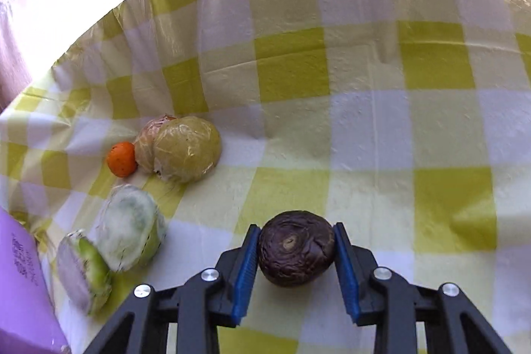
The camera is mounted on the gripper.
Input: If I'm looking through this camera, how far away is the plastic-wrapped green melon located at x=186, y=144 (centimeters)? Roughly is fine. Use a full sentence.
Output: The plastic-wrapped green melon located at x=186, y=144 appears at a camera distance of 16 cm.
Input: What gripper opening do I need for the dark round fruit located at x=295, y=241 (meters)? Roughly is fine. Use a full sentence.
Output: The dark round fruit located at x=295, y=241 measures 0.04 m across.
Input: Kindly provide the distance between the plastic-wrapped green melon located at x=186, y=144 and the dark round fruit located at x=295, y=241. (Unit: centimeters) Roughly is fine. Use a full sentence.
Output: The dark round fruit located at x=295, y=241 lies at a distance from the plastic-wrapped green melon located at x=186, y=144 of about 11 cm.
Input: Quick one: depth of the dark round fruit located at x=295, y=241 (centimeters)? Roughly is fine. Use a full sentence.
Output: The dark round fruit located at x=295, y=241 lies at roughly 10 cm from the camera.
